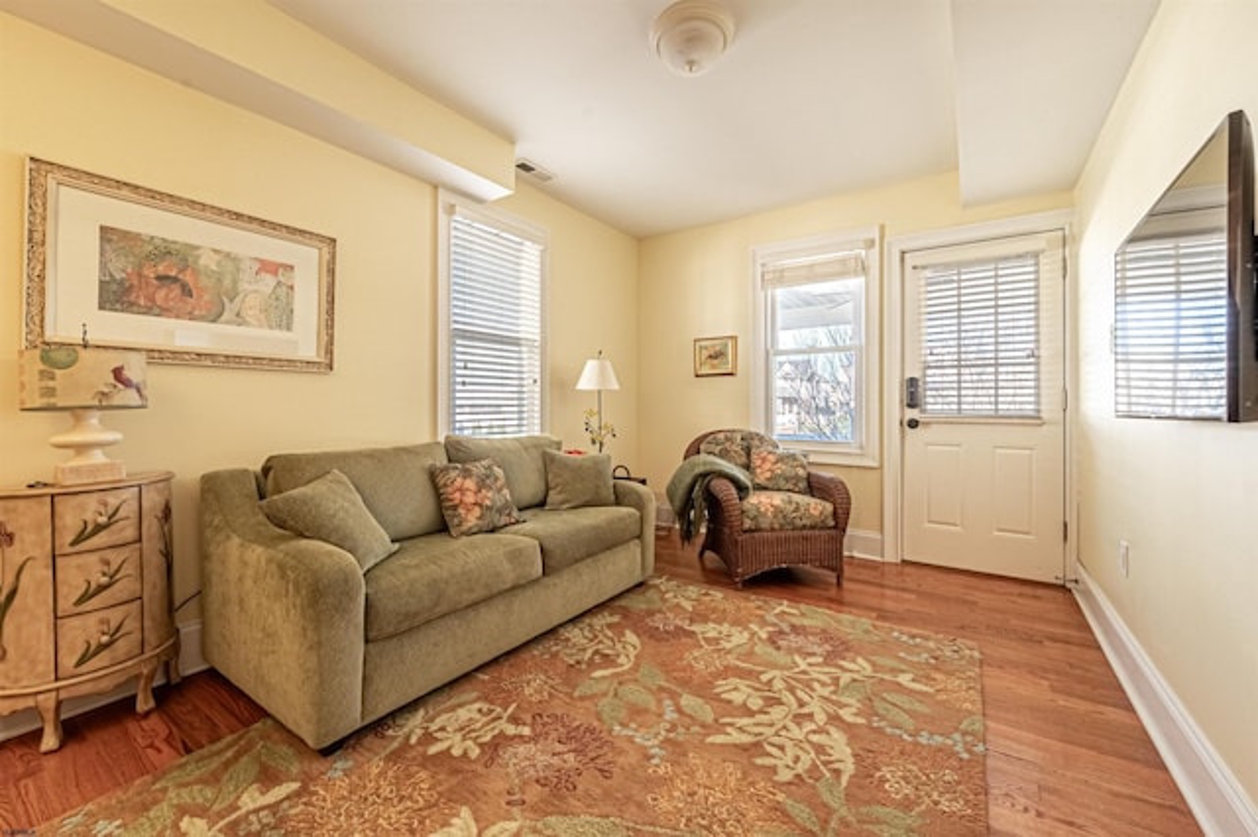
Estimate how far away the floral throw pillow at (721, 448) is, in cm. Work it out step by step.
Opposite edges: (698, 449), (747, 449)
Physical size ≈ 35.8 cm
Apparent size = 747 - 698 = 49 px
Focal length ≈ 520 px
Distance = focal length × physical size / apparent size = 520 × 35.8 / 49 = 379.9 cm
